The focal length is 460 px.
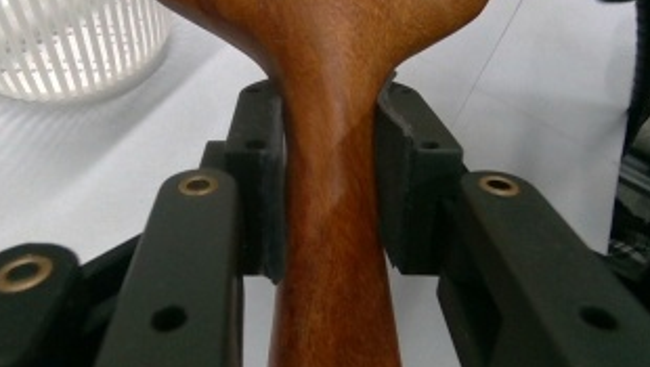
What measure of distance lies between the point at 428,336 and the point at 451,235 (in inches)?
6.20

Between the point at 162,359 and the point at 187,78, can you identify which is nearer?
the point at 162,359

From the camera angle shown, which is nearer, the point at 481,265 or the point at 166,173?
the point at 481,265

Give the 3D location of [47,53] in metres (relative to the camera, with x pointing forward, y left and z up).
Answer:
(0.218, 0.141, 0.066)

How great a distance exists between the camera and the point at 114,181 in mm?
224

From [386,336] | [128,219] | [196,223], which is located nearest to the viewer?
[196,223]

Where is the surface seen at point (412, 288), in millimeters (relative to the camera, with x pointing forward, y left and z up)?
(231, -42, -52)

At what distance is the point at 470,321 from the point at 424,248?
0.050ft

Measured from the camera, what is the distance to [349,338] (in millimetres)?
83

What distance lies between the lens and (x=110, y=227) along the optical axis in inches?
8.28

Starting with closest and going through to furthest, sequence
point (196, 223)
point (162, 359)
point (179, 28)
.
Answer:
point (162, 359), point (196, 223), point (179, 28)

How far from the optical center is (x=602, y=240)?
0.906 ft

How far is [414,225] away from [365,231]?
1.2 cm

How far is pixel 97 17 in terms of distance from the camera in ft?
0.68

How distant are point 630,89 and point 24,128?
426 mm

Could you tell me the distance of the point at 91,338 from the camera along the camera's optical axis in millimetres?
61

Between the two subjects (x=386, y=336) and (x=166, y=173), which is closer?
(x=386, y=336)

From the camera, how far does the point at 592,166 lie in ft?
1.02

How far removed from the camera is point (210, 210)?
68mm

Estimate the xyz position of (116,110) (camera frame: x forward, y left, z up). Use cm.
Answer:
(24.7, 11.8, 4.1)

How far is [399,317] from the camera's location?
0.22 metres

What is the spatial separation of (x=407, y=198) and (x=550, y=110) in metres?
0.30

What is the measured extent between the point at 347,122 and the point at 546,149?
0.846ft
